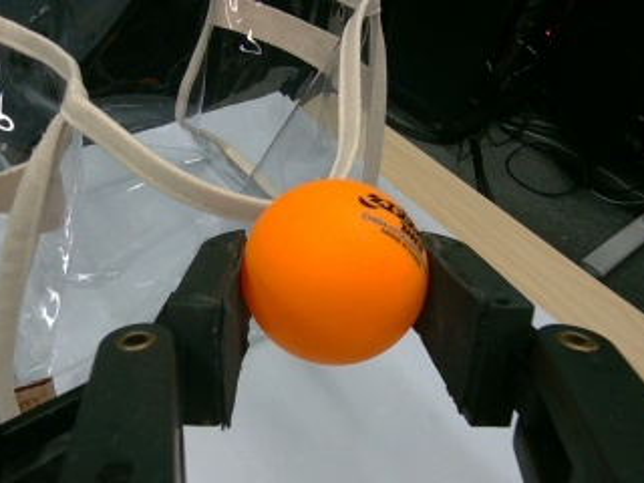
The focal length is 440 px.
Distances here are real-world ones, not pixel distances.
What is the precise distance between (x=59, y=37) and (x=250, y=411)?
27.3 centimetres

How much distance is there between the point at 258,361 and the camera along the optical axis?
295 millimetres

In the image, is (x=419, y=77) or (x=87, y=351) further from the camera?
(x=419, y=77)

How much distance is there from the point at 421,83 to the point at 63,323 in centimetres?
154.0

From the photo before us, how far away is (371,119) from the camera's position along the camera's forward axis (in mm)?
251

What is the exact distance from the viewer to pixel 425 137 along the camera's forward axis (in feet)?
5.309

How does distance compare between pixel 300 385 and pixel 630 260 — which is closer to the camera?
pixel 300 385

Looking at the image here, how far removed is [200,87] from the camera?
0.371 meters

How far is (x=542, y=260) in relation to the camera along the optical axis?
16.77 inches

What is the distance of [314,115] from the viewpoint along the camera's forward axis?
22.1 centimetres

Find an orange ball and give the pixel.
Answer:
[333, 270]

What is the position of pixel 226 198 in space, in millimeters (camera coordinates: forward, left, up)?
(135, 30, 13)

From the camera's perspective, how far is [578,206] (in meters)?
1.498

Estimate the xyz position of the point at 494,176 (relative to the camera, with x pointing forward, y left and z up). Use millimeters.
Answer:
(1549, -592, 227)

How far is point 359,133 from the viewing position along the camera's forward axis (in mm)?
178

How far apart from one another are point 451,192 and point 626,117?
1.295 m

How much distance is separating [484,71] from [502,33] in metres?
0.131

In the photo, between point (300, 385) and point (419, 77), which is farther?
point (419, 77)
